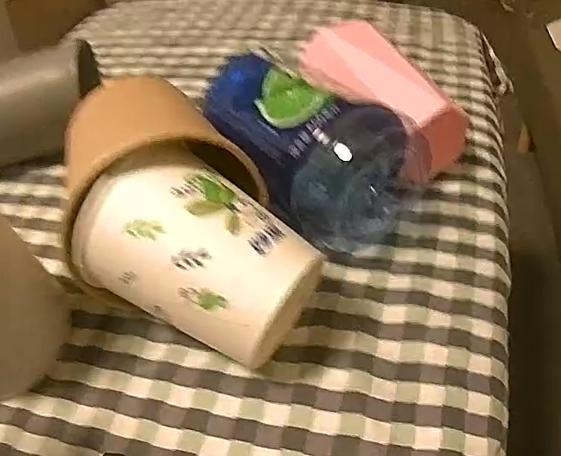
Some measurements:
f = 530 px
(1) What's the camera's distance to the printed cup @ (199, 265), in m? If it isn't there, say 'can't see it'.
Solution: 0.185 m
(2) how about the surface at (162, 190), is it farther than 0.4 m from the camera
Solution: no
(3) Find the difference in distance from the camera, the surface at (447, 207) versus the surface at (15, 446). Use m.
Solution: 0.082 m
